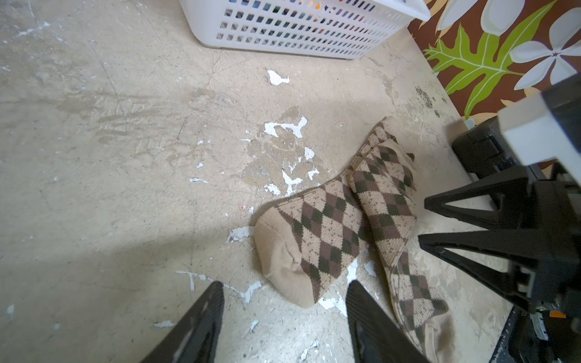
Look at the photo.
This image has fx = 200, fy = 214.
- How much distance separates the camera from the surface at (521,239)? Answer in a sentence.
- The depth is 13.6 cm.
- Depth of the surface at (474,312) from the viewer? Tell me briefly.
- About 26.2 cm from the camera.
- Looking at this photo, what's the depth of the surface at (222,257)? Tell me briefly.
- Looks like 14.8 cm.
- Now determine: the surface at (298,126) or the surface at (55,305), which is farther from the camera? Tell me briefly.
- Farther: the surface at (298,126)
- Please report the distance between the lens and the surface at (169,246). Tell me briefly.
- About 13.6 cm.
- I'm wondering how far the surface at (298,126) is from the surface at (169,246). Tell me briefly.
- ~16.7 cm
